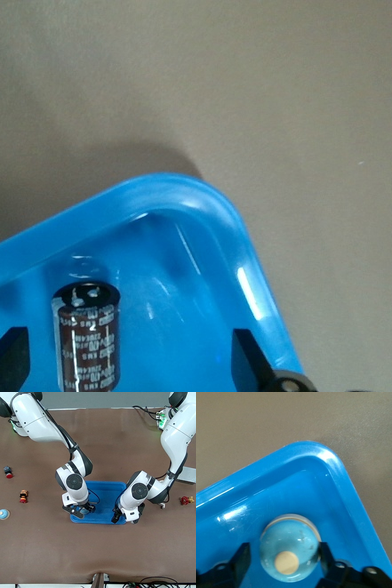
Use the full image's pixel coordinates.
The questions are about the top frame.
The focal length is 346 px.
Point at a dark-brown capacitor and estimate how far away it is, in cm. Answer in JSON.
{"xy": [88, 341], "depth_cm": 14.7}
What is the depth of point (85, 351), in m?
0.15
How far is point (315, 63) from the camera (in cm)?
15.2
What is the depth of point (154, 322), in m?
0.18
